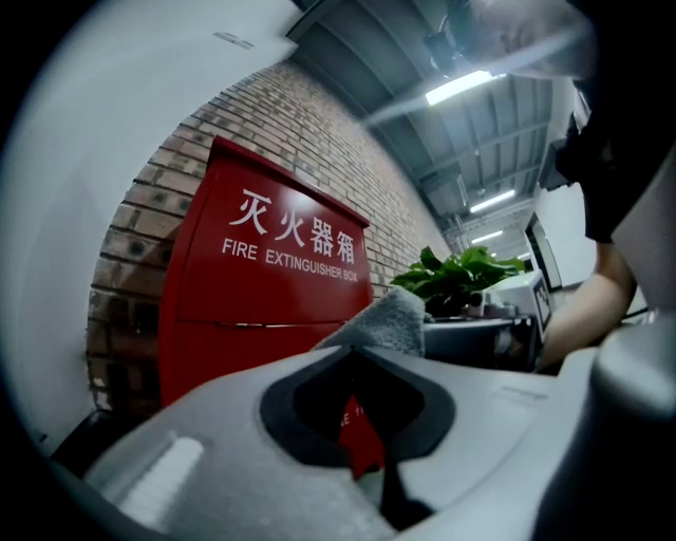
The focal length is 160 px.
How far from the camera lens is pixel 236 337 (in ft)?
0.467

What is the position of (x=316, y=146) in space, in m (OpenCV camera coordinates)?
(-0.140, -0.630, 0.703)

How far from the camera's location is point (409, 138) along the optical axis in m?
1.975

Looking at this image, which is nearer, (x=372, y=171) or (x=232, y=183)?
(x=232, y=183)

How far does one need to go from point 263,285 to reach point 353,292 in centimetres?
16.7

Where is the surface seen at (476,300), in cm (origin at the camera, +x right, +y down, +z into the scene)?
(16.3, 4.0, 15.9)

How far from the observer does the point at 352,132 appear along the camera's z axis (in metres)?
1.160

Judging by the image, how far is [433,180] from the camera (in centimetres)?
256.1

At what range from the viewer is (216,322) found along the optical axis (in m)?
0.132

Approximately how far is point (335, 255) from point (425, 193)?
3.199 metres

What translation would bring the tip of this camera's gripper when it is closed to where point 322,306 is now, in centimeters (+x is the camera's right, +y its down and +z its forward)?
(-3.9, 0.7, 12.9)

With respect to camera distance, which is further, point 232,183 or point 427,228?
point 427,228

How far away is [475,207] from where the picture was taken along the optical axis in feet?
9.395

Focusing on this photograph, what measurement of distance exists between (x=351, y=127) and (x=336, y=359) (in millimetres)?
1766

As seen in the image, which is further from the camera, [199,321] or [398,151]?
[398,151]

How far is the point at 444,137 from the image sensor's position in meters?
1.835

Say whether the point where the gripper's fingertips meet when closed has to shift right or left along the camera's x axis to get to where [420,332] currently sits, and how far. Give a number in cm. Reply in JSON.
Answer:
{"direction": "right", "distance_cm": 5.0}

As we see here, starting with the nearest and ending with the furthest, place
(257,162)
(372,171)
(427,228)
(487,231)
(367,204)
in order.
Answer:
(257,162) → (367,204) → (372,171) → (427,228) → (487,231)

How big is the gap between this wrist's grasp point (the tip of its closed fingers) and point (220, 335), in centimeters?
13.6

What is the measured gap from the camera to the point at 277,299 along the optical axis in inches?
7.48

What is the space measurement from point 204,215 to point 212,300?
0.099 meters

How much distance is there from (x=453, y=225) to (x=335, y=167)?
3.852m

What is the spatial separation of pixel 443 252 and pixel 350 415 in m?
3.359

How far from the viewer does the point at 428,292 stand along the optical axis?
1.525 ft

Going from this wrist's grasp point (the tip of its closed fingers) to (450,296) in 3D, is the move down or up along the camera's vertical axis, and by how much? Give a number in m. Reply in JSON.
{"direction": "down", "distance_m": 0.036}

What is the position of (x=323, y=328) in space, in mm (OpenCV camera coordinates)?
(-29, 91, 230)

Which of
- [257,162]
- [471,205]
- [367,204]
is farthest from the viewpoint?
[471,205]
